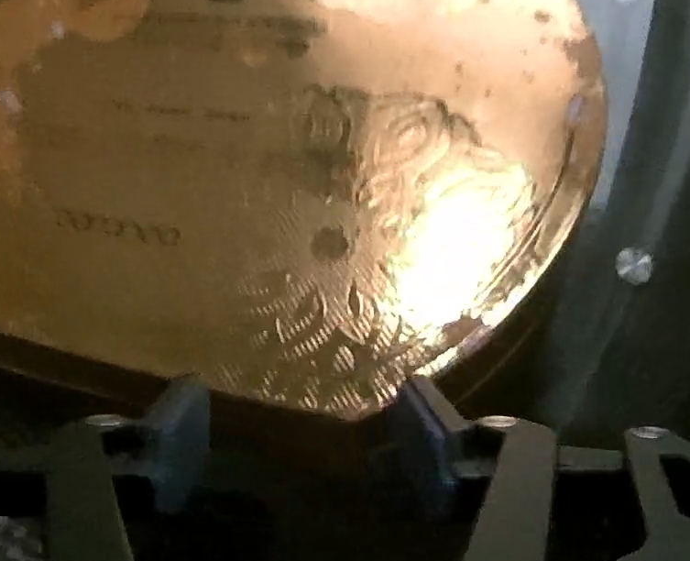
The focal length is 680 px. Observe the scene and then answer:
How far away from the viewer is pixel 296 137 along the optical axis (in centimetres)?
26.5

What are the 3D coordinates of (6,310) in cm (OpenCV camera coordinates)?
(-13.2, 1.2, 24.6)

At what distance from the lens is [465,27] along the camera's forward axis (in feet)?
0.938

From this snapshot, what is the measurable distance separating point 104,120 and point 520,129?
176 mm

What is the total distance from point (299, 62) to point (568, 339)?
184mm

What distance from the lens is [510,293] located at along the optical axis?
222mm

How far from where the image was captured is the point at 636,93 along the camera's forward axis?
40.4 cm

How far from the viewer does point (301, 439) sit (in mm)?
222

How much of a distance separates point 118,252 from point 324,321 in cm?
8.6

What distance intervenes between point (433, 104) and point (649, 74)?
23.2cm

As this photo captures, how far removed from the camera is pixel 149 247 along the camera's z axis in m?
0.250

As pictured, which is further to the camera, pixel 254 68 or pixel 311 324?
pixel 254 68

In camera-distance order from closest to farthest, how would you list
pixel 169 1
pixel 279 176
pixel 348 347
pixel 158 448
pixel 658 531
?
pixel 658 531 → pixel 158 448 → pixel 348 347 → pixel 279 176 → pixel 169 1

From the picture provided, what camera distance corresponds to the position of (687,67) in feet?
1.363

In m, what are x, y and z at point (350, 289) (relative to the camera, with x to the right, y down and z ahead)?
(0.002, 0.003, 0.230)

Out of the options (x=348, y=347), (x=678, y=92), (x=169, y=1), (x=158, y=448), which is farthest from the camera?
(x=678, y=92)

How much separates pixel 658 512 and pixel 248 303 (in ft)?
0.577

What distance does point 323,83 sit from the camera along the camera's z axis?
27.7 cm

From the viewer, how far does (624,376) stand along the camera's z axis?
31.7cm

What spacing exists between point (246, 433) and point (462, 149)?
129 mm

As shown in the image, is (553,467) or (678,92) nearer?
(553,467)

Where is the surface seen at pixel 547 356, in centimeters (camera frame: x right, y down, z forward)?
(9.9, 3.7, 32.4)

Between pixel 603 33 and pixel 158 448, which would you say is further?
pixel 603 33
